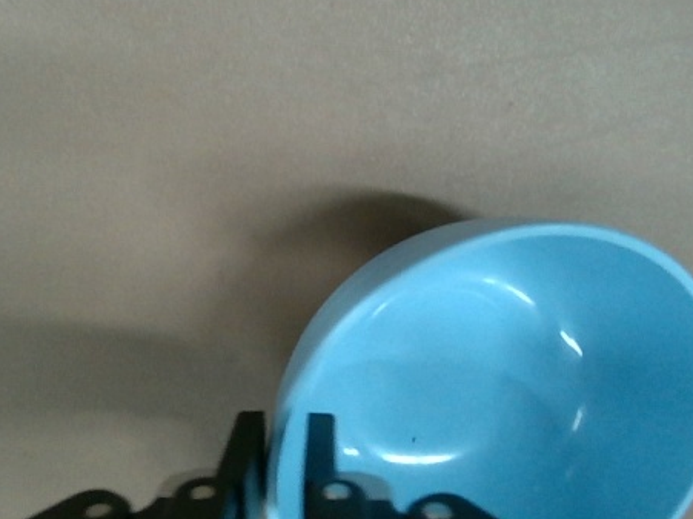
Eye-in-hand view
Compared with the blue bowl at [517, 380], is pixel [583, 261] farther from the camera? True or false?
False.
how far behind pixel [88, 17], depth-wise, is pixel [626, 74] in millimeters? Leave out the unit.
43
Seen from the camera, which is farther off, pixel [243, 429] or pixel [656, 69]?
pixel [656, 69]
